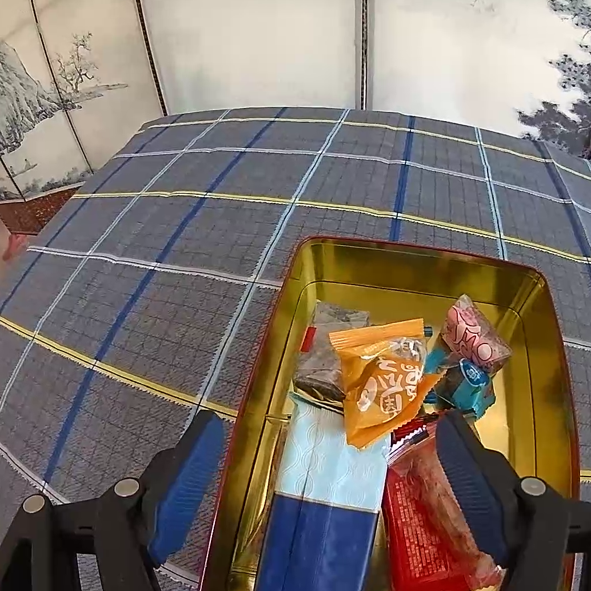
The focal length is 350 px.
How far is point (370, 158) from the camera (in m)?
0.391
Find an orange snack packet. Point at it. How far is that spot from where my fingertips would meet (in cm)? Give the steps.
Where the fingertips would meet: at (328, 415), depth: about 13.1 cm
Orange snack packet: at (387, 385), depth: about 16.7 cm
Forward = object depth - fingertip depth = 16.7 - 13.1 = 3.6 cm
Right of the fingertips: about 2.8 cm
Down from the fingertips: about -0.5 cm
Straight-line distance = sqrt(forward^2 + right^2 + down^2) = sqrt(3.6^2 + 2.8^2 + (-0.5)^2) = 4.6 cm
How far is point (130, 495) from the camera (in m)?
0.067
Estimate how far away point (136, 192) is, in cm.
38.0
